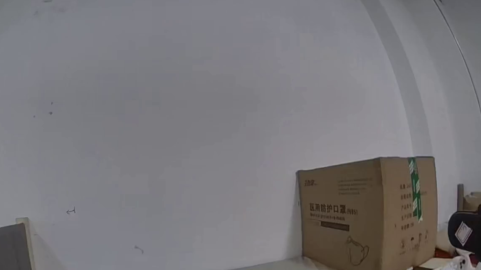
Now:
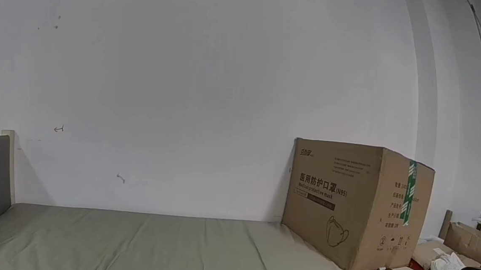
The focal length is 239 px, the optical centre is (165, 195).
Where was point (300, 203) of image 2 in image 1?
[316, 232]
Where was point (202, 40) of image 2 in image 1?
[188, 101]
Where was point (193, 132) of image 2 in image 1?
[199, 191]
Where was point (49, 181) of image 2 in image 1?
[70, 262]
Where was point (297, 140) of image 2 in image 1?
[298, 173]
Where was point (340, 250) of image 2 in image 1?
[364, 266]
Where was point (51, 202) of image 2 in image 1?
out of view
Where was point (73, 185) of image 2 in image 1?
[94, 263]
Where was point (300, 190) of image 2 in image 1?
[313, 219]
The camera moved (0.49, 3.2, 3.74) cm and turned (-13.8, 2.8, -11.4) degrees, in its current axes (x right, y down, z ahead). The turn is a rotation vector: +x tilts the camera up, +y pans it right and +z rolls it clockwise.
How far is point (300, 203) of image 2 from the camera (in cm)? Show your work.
In image 1: (316, 232)
Lens distortion: too large to triangulate
Depth ≈ 112.4 cm
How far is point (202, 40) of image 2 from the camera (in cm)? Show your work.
In image 1: (188, 101)
Lens distortion: too large to triangulate
Depth ≈ 102.1 cm
